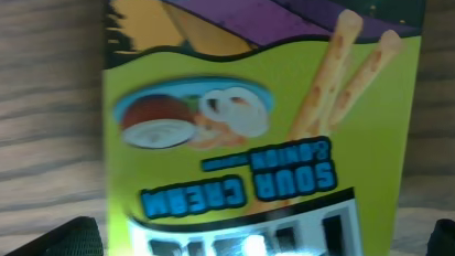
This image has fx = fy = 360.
<question>What left/right and up/down correction puts the Pretz packet at (x=263, y=29) dead ahead of the jaws? (in centimeters) A rough figure will do. Reply in plain English.</question>
<answer>0 cm to the right and 5 cm up, roughly.</answer>
